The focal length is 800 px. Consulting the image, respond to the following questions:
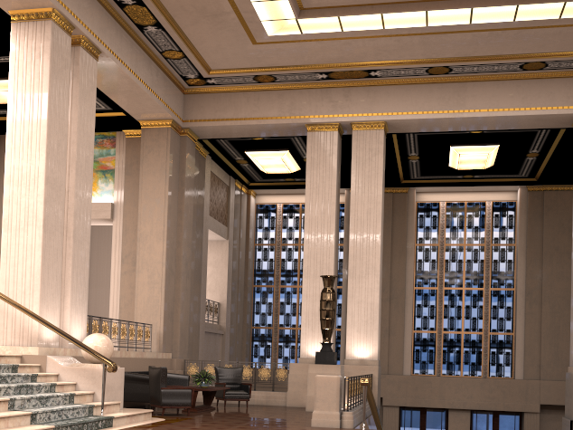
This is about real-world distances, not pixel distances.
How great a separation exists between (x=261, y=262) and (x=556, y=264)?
890cm

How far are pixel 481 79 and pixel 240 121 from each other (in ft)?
17.5

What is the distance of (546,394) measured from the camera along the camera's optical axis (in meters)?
22.5

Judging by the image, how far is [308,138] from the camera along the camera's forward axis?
60.6 ft

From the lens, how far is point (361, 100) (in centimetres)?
1823

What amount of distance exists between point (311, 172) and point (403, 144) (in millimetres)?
3339

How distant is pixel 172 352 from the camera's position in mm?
18146

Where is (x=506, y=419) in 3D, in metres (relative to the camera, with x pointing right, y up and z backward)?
(6.46, -5.96, -23.02)

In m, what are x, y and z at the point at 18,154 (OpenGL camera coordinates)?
(-4.19, 0.94, -12.54)

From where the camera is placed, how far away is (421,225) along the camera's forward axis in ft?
82.1

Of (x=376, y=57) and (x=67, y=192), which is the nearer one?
(x=67, y=192)

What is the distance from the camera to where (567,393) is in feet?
55.4

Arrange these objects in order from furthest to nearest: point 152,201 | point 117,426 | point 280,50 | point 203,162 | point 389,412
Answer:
point 389,412
point 203,162
point 152,201
point 280,50
point 117,426

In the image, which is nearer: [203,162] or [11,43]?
[11,43]

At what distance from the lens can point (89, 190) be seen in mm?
13992

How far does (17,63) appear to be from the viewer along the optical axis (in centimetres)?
1281

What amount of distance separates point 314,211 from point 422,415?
8.71 metres

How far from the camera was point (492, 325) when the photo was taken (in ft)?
79.0

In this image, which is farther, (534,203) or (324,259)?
(534,203)

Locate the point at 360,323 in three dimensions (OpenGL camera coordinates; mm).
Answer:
(1628, -2385, -17482)

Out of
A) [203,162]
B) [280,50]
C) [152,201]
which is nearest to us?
[280,50]

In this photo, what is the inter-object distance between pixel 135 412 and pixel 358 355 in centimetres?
685

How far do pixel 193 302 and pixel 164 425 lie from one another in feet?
27.8
